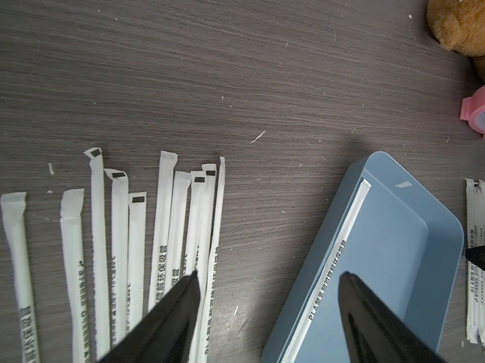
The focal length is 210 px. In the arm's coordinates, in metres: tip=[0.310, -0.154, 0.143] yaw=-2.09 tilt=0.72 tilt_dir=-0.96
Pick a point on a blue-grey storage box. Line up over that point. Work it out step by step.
Blue-grey storage box: at (403, 248)
Going straight down, the gripper lands at: (220, 246)
Error right in the image ≈ 0.249 m
Error up in the image ≈ -0.016 m
Image right, in the arm's axes = (cos(yaw), sin(yaw)) = (cos(-2.09), sin(-2.09)) = (-0.496, -0.868)
Image up, in the arm's axes = (-sin(yaw), cos(yaw)) = (0.868, -0.496)
Move = error right × image right + error up × image up = 0.249 × (-0.496, -0.868) + (-0.016) × (0.868, -0.496) = (-0.137, -0.208) m
New position = tip + move = (0.310, -0.154) + (-0.137, -0.208) = (0.173, -0.362) m
Distance to move = √((-0.137)² + (-0.208)²) = 0.249 m
Lined up before moving (within 0.02 m)? 0.249 ≥ 0.02, so no
